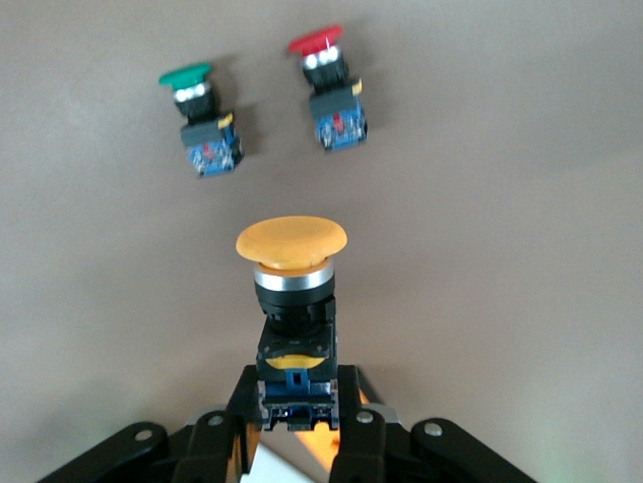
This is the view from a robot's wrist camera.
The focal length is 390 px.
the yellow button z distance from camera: 0.139 m
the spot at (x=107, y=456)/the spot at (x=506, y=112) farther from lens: The spot at (x=506, y=112)
